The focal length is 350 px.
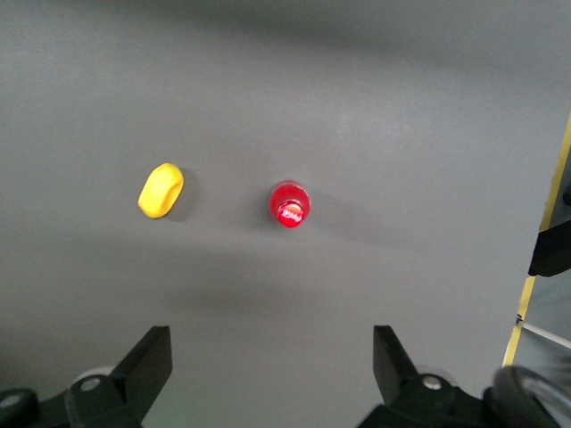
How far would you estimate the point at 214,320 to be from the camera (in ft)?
1.840

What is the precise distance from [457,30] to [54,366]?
830 mm

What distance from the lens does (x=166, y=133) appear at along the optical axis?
1.688 ft

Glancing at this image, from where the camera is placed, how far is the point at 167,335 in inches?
5.96

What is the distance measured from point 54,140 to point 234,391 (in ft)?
1.615

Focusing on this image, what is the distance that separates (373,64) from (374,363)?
0.465 m

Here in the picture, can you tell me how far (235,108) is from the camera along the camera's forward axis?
513mm

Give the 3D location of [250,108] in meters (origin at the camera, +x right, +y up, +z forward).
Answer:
(-0.059, 0.159, 0.514)

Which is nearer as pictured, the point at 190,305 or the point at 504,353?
the point at 190,305

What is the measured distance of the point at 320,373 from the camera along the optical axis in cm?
58.2

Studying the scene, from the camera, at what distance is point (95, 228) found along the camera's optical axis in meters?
0.532

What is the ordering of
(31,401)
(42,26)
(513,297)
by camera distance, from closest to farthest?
(31,401), (42,26), (513,297)

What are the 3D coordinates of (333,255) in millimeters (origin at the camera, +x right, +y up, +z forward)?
(70, -66, 552)

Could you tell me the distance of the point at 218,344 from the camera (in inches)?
22.34

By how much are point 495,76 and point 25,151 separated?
2.367ft

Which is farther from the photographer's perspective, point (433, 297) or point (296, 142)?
point (433, 297)

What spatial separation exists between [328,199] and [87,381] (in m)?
0.463

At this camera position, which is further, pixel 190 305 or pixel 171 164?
pixel 190 305

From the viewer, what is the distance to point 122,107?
1.663 feet

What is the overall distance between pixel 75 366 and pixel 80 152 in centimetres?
35.1

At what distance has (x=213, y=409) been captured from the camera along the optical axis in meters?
0.585

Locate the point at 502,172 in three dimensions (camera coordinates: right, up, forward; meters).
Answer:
(0.339, 0.067, 0.543)

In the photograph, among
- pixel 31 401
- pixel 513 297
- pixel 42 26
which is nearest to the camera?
pixel 31 401
